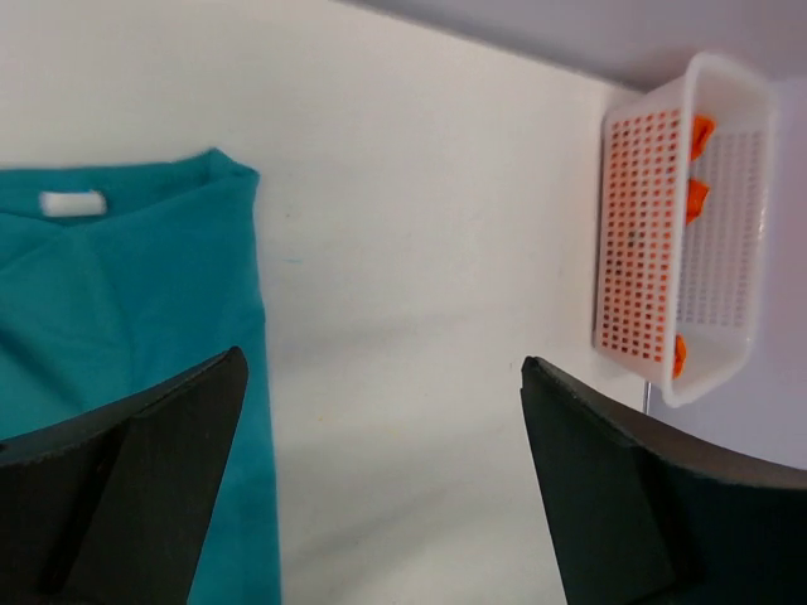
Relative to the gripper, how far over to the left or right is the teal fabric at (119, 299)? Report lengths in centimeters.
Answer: About 15.4 cm to the left.
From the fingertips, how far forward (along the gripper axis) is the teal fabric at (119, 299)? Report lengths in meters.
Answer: Around 0.094 m forward.
